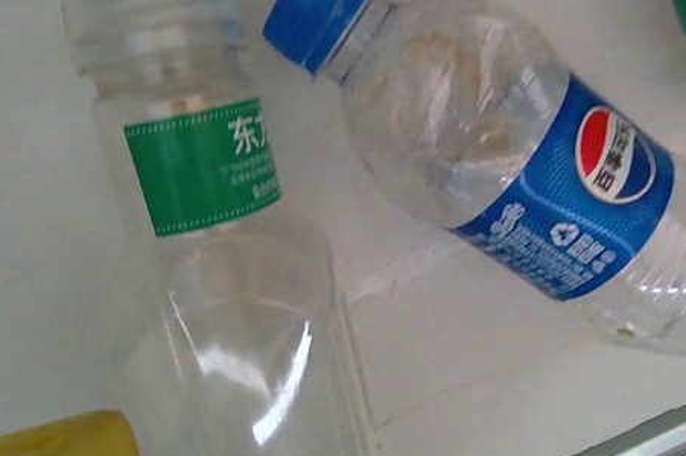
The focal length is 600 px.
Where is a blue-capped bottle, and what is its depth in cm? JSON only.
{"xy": [472, 123], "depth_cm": 14.7}
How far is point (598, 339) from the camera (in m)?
0.236
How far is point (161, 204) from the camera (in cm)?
13.7
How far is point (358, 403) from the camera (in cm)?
21.5
